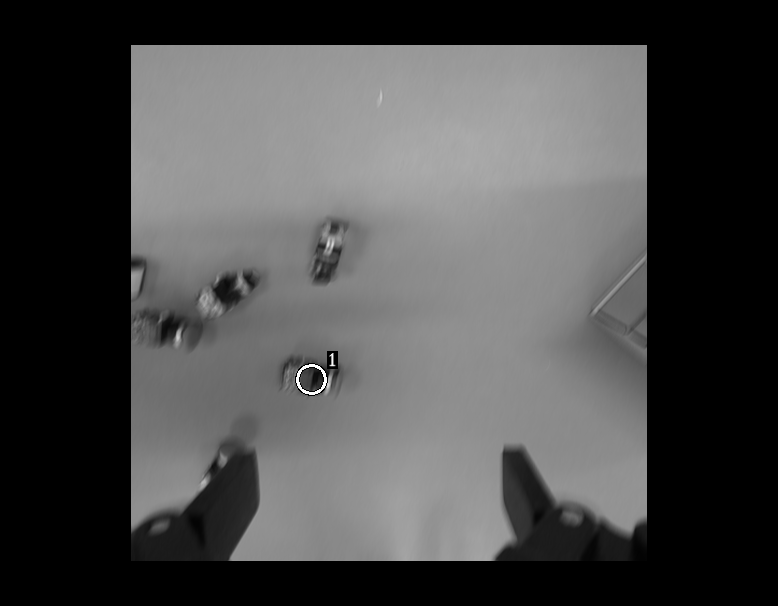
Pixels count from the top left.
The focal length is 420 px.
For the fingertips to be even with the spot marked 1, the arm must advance 37.8 cm.
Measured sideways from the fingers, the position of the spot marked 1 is 11.3 cm left.
